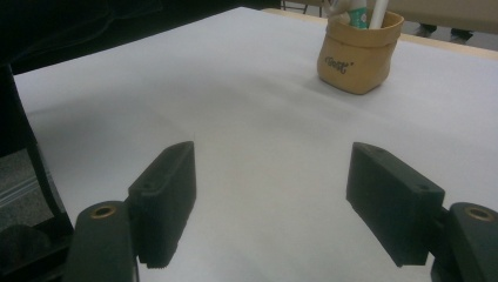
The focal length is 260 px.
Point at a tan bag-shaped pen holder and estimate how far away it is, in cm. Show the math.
Pixel: (357, 51)
Opposite edges: (324, 39), (390, 58)
Size in the image = √((390 − 324)² + (58 − 39)²) = 69 px
Physical size ≈ 7.5 cm
Distance from the camera = focal length × physical size / size in the image = 260 × 7.5 / 69 = 28.3 cm
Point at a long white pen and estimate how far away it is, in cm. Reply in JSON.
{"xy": [377, 14], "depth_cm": 27.8}
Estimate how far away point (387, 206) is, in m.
0.079
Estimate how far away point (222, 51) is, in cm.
43.4
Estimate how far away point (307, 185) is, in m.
0.210
